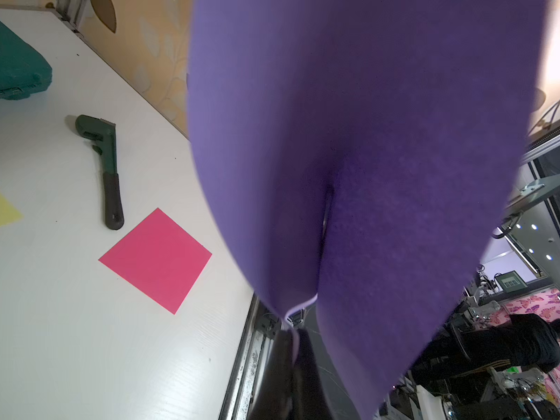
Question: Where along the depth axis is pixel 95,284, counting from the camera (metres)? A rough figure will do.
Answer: About 0.36 m.

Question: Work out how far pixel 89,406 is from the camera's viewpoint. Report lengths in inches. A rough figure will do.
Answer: It's 12 in away.

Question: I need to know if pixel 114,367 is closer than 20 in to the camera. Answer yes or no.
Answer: Yes.

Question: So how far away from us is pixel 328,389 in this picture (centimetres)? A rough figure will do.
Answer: 57 cm from the camera.

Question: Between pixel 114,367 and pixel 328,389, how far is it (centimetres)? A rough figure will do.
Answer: It's about 47 cm.

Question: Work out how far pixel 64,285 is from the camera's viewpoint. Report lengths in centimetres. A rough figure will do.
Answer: Approximately 34 cm.

